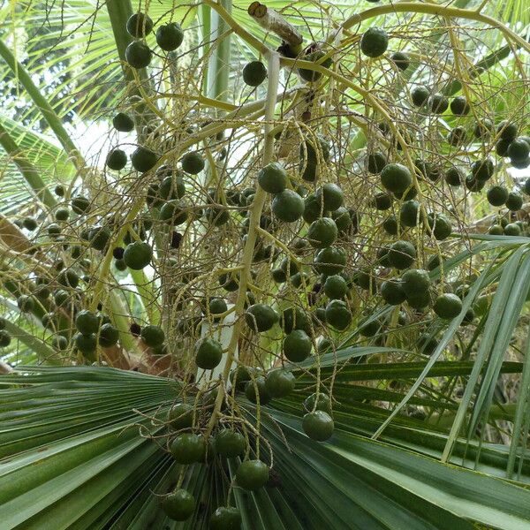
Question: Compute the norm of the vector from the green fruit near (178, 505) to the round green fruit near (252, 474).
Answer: 76 mm.

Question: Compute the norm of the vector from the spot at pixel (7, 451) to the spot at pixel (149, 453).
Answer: 148 mm.

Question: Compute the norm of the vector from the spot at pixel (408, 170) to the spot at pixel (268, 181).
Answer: 198 mm.

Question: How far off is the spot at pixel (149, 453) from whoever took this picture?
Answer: 1180 mm.

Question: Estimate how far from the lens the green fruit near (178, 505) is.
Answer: 1069 mm.

